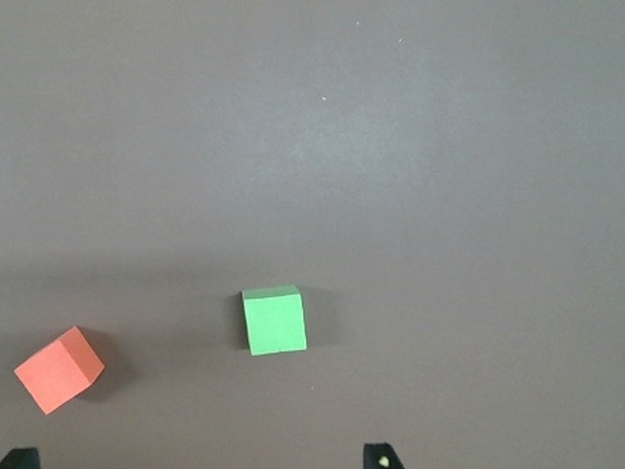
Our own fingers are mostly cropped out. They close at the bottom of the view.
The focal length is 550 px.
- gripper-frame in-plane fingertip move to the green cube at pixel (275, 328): Right by 5 cm, then down by 6 cm.
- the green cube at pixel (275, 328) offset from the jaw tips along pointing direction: 40 cm.
